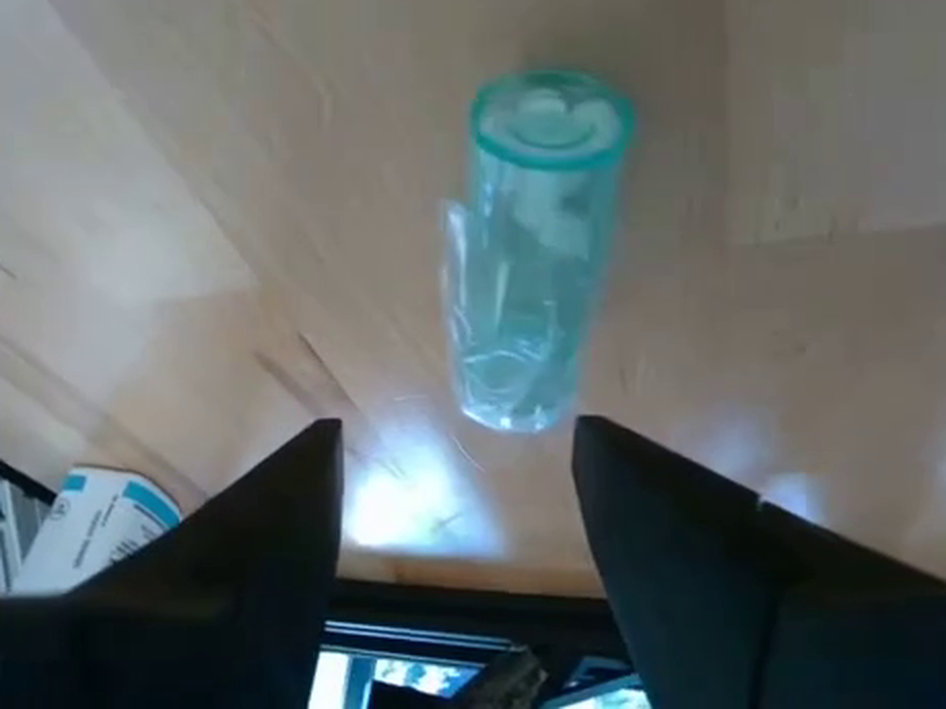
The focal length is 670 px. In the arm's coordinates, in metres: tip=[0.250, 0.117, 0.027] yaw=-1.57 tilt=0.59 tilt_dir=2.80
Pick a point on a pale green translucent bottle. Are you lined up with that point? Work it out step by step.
Pale green translucent bottle: pixel (526, 235)
Where the gripper would land: (502, 316)
Error right in the picture: about 0.002 m
Error up in the picture: about 0.022 m
Picture right, in the arm's axes = (cos(yaw), sin(yaw)) = (cos(-1.57), sin(-1.57)) = (0.001, -1.000)
Picture up, in the arm's axes = (-sin(yaw), cos(yaw)) = (1.000, 0.001)
Move = error right * picture right + error up * picture up = 0.002 * (0.001, -1.000) + 0.022 * (1.000, 0.001) = (0.022, -0.002) m
Goal = tip + move = (0.250, 0.117) + (0.022, -0.002) = (0.272, 0.115) m
Length of the move = sqrt(0.022^2 + (-0.002)^2) = 0.022 m
Lined up (within 0.02 m)? 0.022 >= 0.02, so no
